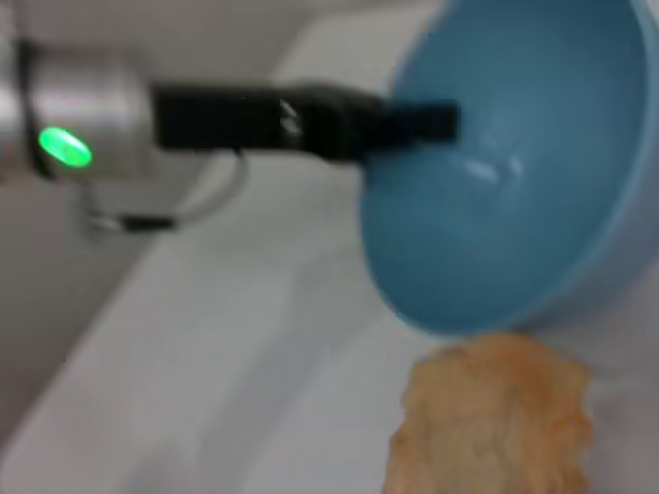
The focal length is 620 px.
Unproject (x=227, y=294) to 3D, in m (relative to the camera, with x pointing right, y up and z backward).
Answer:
(-0.082, -0.035, -0.467)

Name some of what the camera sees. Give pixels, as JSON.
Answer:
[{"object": "bread", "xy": [492, 428]}, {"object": "bowl", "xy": [525, 165]}]

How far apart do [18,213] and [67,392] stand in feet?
1.340

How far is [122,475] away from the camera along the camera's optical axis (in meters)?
0.429

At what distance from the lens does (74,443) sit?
491 millimetres

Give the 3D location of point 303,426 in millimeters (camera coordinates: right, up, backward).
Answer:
(-19, -100, -349)

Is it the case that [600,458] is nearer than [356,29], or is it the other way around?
[600,458]

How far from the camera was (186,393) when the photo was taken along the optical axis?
433 mm

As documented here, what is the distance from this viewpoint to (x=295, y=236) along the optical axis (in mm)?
452

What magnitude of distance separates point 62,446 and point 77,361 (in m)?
0.082

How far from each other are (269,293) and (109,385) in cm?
17.0

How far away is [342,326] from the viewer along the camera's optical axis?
1.220ft

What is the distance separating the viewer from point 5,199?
2.745ft

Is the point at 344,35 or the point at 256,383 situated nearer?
the point at 256,383

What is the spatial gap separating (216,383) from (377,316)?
5.12 inches

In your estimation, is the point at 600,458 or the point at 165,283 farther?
the point at 165,283

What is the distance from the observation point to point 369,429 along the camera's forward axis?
1.049 feet

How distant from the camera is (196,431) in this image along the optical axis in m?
0.405
